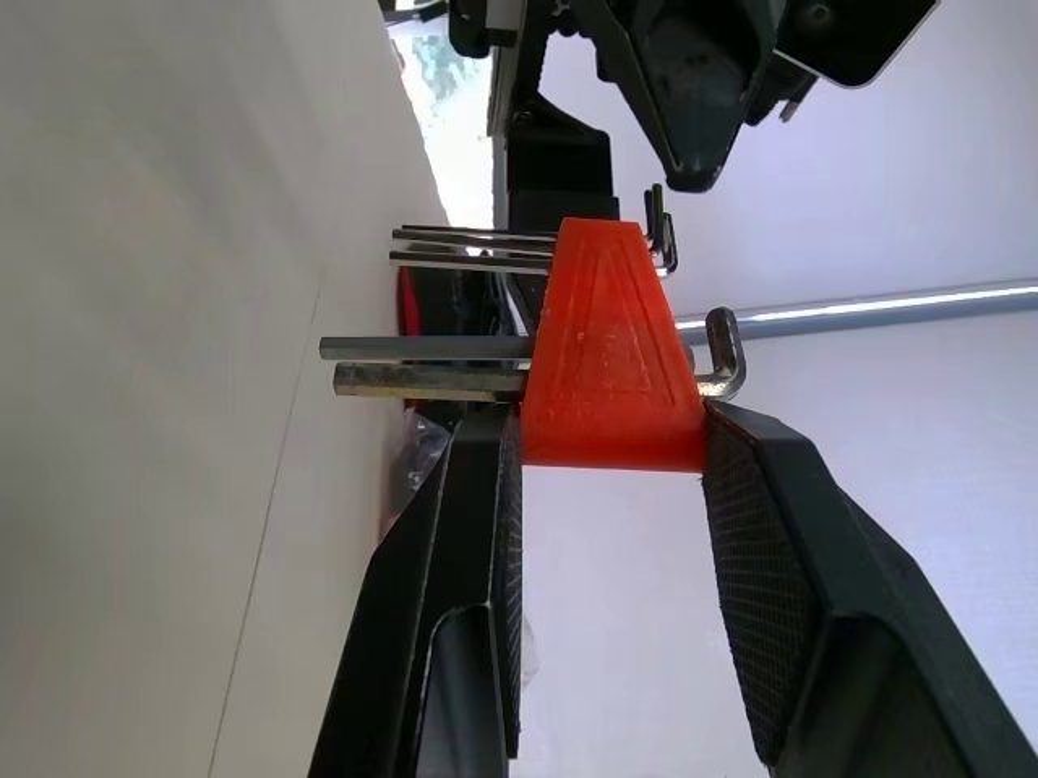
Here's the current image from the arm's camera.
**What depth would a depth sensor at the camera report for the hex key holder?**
I'd estimate 10.2 cm.

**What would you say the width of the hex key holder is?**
Around 2.4 cm across.

